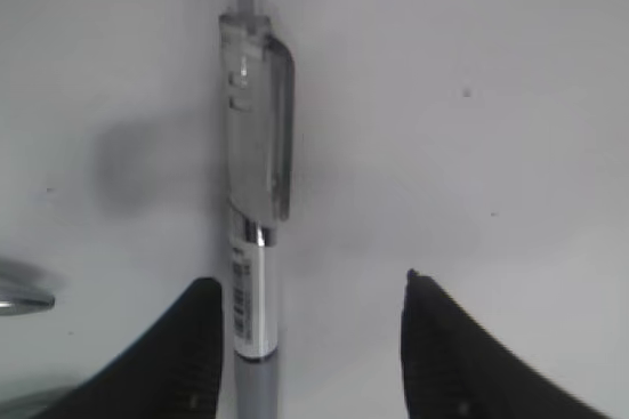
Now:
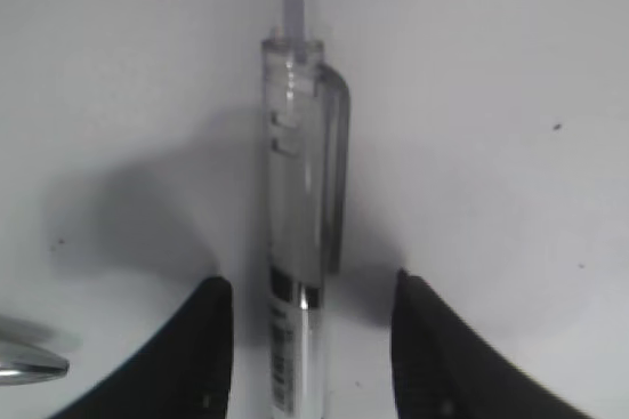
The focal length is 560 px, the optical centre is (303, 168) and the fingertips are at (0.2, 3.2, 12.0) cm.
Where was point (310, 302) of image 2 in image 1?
[265, 240]
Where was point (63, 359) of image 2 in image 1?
[50, 294]
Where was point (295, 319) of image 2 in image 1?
[251, 254]
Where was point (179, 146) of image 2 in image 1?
[156, 112]
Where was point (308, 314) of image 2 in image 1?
[264, 250]
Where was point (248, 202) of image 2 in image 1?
[210, 154]
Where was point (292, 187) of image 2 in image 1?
[246, 137]
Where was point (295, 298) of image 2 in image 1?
[251, 236]
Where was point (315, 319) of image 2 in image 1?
[270, 254]
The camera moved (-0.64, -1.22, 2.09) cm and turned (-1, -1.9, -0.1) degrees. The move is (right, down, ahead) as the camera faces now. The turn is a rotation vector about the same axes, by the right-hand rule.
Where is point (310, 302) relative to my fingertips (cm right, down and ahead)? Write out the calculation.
In image 1: (265, 240)
Lens distortion: small
With the camera's turn undone = (265, 240) rotated by (1, 1.9, 0.1) degrees = (284, 230)
Disparity in y = 230 - 302 = -72 px
Pixels from centre = 230 - 168 = 62 px
Depth = (focal length · move down - pixels from centre · move ahead) / disparity = (560 · (-1.22) - 62 · 2.09) / (-72) = (-683.2 - 129.58) / (-72) = -812.78 / (-72) = 11.3 cm
Right of the camera = (x - centre x) · depth / focal length = (310 - 303) · 11.3 / 560 = 0.1 cm
Down from the camera = (y - centre y) · depth / focal length = (302 - 168) · 11.3 / 560 = 2.7 cm
From the fingertips = (right, down, depth) - fingertips = (0.1, 2.7, 11.3) - (0.2, 3.2, 12.0) = (-0.1, -0.5, -0.7) cm
Would closing now pinch that exact spot? yes
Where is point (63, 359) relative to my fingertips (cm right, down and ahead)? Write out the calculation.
In image 1: (50, 294)
Lens distortion: small
With the camera's turn undone = (50, 294) rotated by (1, 1.9, 0.1) degrees = (73, 282)
Disparity in y = 282 - 359 = -77 px
Pixels from centre = 282 - 168 = 114 px
Depth = (focal length · move down - pixels from centre · move ahead) / disparity = (560 · (-1.22) - 114 · 2.09) / (-77) = (-683.2 - 238.26) / (-77) = -921.46 / (-77) = 12.0 cm
Right of the camera = (x - centre x) · depth / focal length = (63 - 303) · 12.0 / 560 = -5.1 cm
Down from the camera = (y - centre y) · depth / focal length = (359 - 168) · 12.0 / 560 = 4.1 cm
From the fingertips = (right, down, depth) - fingertips = (-5.1, 4.1, 12.0) - (0.2, 3.2, 12.0) = (-5.3, 0.9, 0.0) cm
Would closing now pinch that exact spot? no
